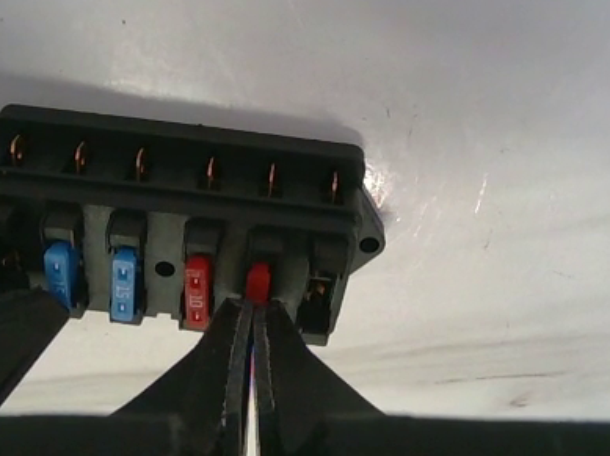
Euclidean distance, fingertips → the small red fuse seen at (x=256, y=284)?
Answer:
0.008 metres
